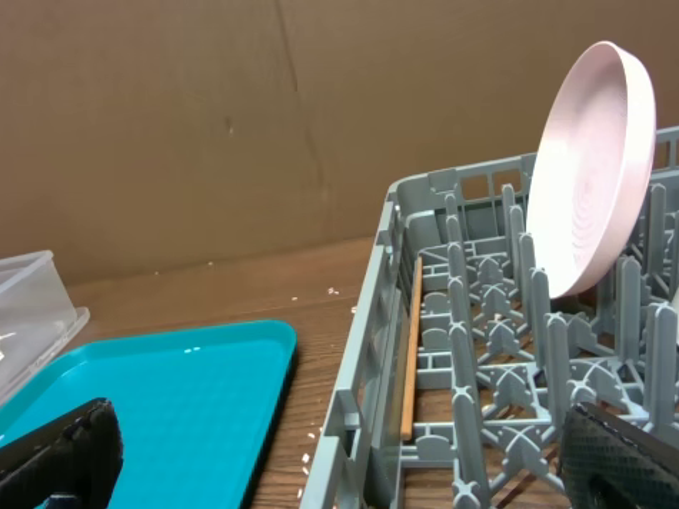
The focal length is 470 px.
* **the teal tray located at 195,383 left-right offset:** Left: 13.7cm
* **Euclidean distance to the dish rack located at 558,365 from fingertips:** 20.6cm
* **the teal tray located at 195,383 distance from viewpoint:** 43.5cm
